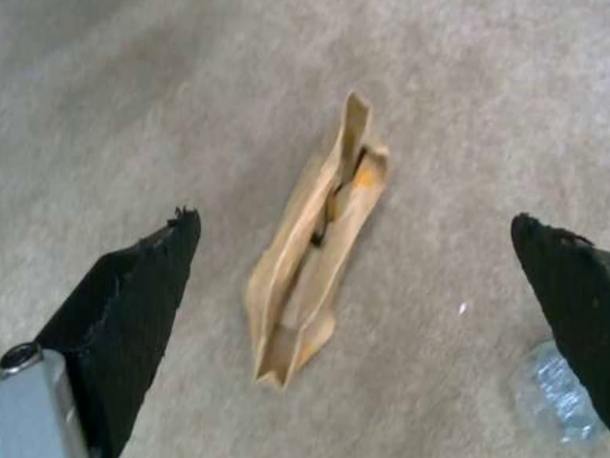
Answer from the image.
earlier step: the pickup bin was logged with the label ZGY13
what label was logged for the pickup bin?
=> it was ZGY13
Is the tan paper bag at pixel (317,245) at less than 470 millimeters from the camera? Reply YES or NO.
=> YES.
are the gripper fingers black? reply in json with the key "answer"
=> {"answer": "yes"}
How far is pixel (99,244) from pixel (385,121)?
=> Around 285 millimeters.
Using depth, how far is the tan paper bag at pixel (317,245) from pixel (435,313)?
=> Around 120 millimeters.
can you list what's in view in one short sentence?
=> there's a crumpled tan paper item, a clear shiny plastic-looking object and two black gripper fingers over a greyish-beige surface.
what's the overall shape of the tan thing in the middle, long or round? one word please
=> long
